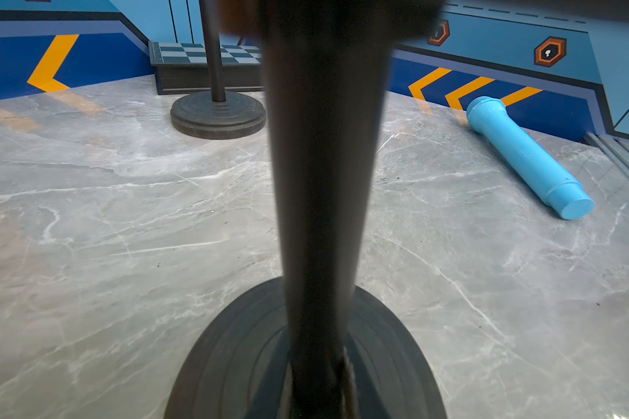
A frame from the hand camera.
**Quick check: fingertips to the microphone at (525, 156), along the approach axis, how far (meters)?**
0.215 meters

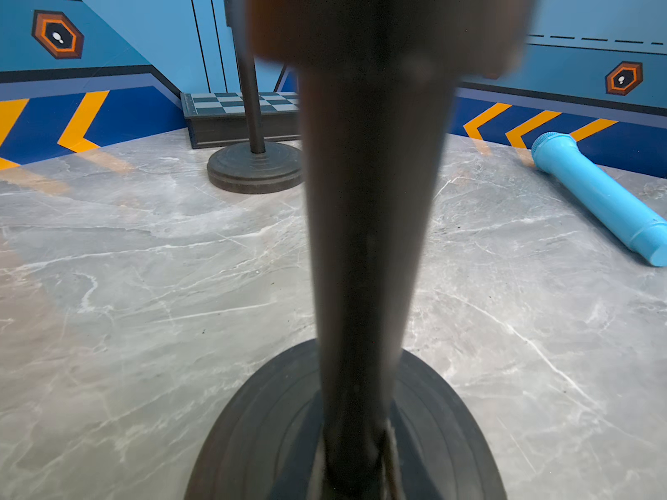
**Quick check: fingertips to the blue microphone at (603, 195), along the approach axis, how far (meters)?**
0.213 meters

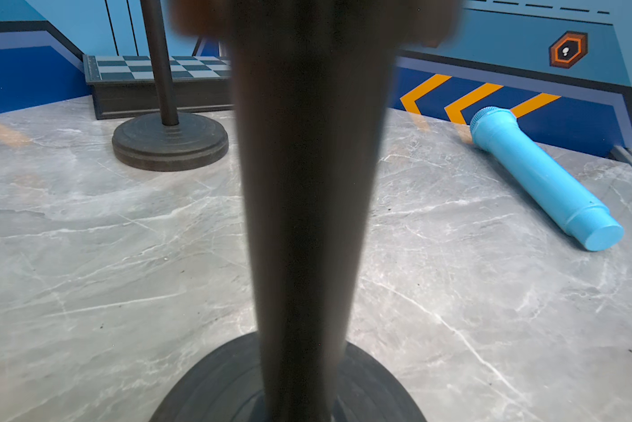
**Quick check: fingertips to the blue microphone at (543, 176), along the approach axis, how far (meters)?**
0.218 meters

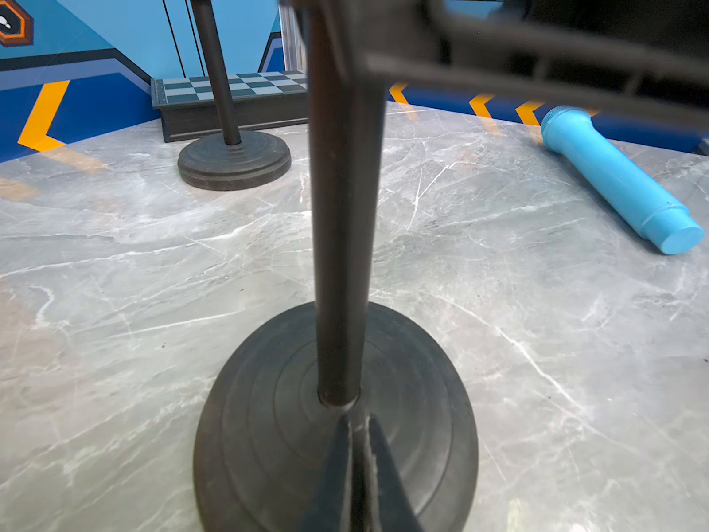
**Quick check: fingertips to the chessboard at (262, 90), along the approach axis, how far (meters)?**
0.406 meters

